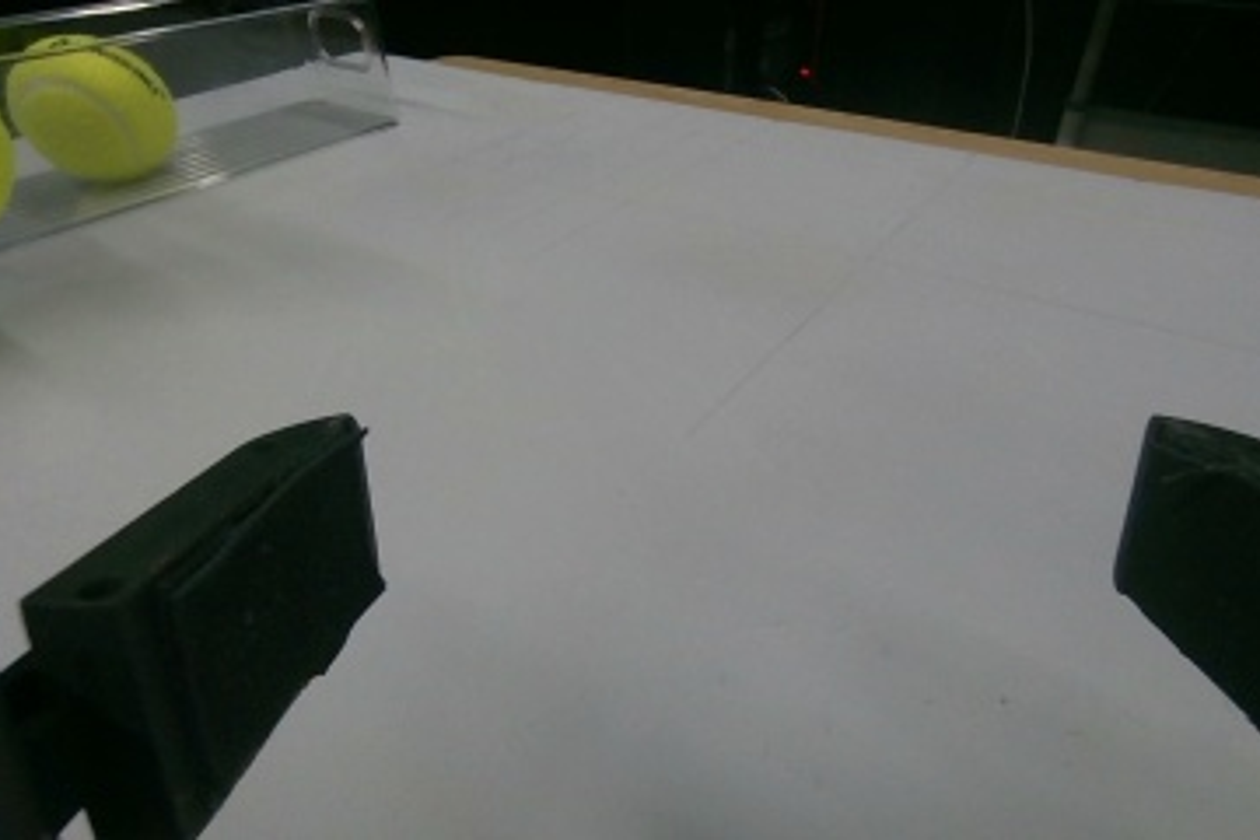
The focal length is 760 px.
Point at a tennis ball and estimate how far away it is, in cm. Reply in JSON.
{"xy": [92, 110], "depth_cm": 33.5}
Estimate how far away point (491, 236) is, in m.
0.331
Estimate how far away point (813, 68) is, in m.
1.884
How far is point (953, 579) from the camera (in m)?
0.174
